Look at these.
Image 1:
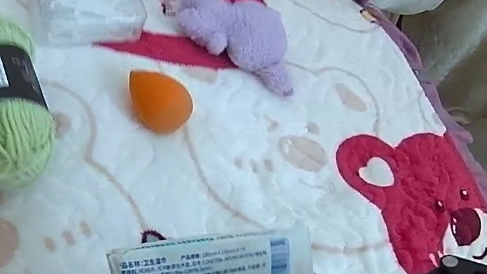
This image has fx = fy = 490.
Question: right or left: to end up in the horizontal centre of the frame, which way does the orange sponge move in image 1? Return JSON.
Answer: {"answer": "right"}

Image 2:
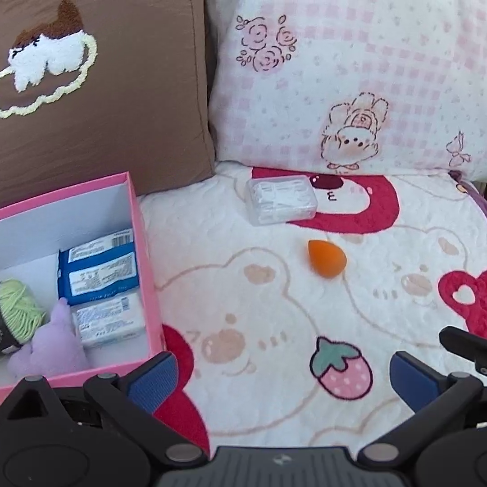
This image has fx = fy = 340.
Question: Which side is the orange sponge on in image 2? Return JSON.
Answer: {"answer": "right"}

